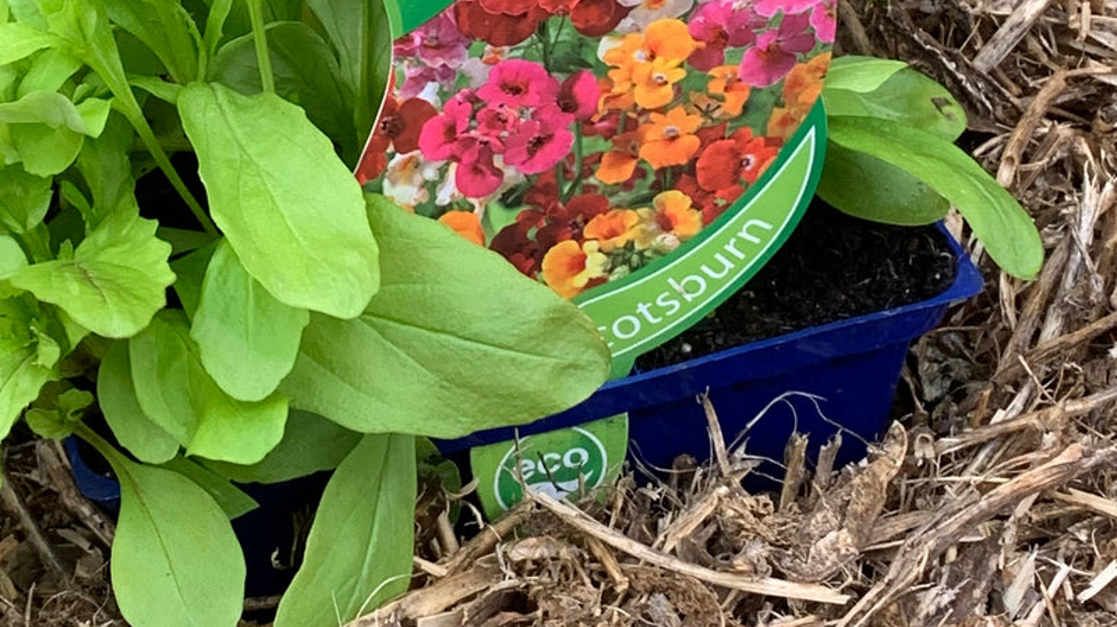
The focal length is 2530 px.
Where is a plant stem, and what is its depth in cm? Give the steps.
Location: (163, 160)
Edges: (126, 96), (214, 234)
Size in pixels = √((214 - 126)² + (234 - 96)²) = 164 px
Actual size ≈ 2.7 cm
Distance = focal length · actual size / size in pixels = 2530 · 2.7 / 164 = 41.7 cm
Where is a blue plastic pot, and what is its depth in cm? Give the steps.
Location: (769, 388)
Edges: (445, 449), (982, 286)
Size in pixels = √((982 - 445)² + (449 - 286)²) = 561 px
Actual size ≈ 10.2 cm
Distance = focal length · actual size / size in pixels = 2530 · 10.2 / 561 = 46.0 cm
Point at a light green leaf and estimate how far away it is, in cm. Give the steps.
Location: (445, 343)
Edges: (303, 343), (598, 340)
Size in pixels = √((598 - 303)² + (343 - 340)²) = 295 px
Actual size ≈ 4.7 cm
Distance = focal length · actual size / size in pixels = 2530 · 4.7 / 295 = 40.3 cm
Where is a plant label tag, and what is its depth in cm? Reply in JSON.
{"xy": [600, 50], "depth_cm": 42.1}
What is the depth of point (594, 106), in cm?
42.6
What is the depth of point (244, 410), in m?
0.402
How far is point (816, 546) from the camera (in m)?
0.448
